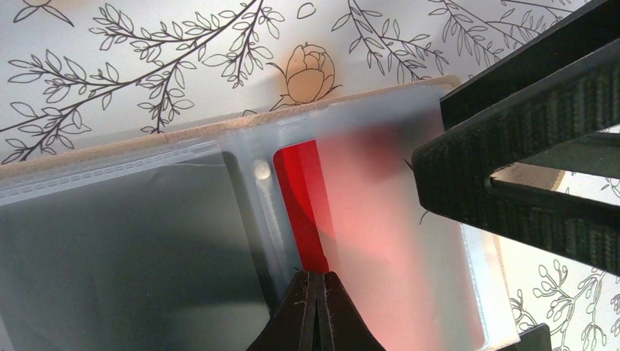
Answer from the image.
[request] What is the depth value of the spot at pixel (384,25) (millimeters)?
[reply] 107 millimeters.
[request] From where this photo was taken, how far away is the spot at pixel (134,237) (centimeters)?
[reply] 7.3 centimeters.
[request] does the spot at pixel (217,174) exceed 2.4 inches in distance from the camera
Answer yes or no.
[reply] Yes.
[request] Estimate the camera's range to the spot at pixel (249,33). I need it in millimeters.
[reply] 93 millimeters.
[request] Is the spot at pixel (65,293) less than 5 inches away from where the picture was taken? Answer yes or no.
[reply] Yes.
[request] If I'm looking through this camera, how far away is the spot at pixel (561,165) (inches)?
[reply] 3.6 inches.
